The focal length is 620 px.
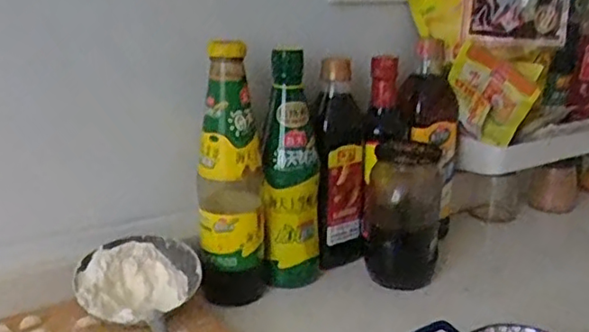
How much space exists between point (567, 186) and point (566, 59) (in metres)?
0.192

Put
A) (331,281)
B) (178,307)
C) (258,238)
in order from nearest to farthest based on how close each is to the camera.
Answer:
1. (178,307)
2. (258,238)
3. (331,281)

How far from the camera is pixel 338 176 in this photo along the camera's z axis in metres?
0.710

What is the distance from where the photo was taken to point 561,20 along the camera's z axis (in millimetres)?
721

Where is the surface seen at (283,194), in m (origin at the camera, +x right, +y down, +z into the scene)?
(-0.012, 0.030, 0.661)

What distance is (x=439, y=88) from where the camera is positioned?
772mm

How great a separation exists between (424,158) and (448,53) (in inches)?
6.75

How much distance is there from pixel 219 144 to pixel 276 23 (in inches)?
7.50

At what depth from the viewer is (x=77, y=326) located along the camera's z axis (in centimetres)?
56.7

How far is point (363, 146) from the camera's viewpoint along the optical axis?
0.722m

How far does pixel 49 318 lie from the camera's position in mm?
579

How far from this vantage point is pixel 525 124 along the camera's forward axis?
0.787 m

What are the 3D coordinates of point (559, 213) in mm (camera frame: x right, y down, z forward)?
(421, 75, 977)

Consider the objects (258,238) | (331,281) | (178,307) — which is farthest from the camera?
(331,281)

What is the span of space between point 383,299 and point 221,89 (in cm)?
28.9

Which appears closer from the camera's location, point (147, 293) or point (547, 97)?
point (147, 293)

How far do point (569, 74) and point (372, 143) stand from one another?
40.4 cm

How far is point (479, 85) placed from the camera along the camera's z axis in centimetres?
75.2

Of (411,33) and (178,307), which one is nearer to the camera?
(178,307)

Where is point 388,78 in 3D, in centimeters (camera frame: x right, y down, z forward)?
(11.2, -10.3, 73.1)

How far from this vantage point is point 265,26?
721 mm

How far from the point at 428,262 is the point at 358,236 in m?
0.086

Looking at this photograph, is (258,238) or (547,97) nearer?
(258,238)
